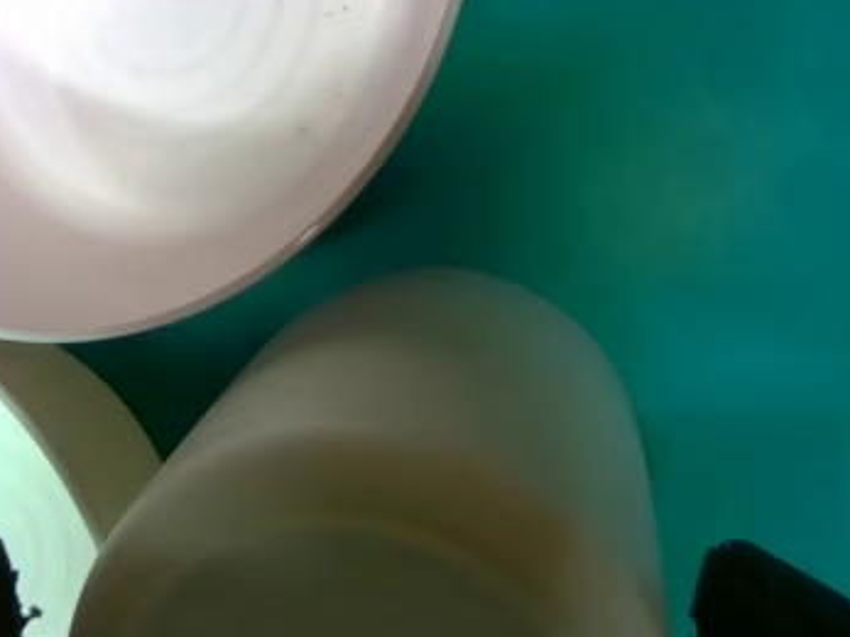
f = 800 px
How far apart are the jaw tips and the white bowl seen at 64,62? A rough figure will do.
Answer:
0.11 metres
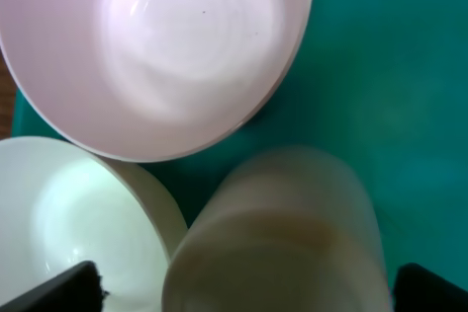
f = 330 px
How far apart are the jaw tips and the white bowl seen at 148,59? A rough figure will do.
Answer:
0.11 metres
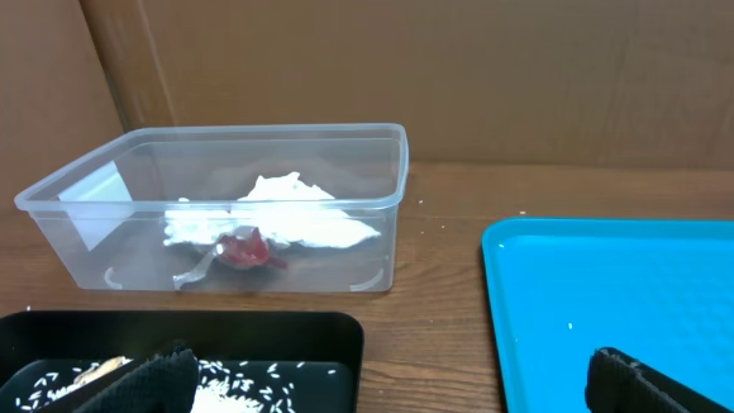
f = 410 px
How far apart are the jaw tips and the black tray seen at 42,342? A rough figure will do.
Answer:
0.34 metres
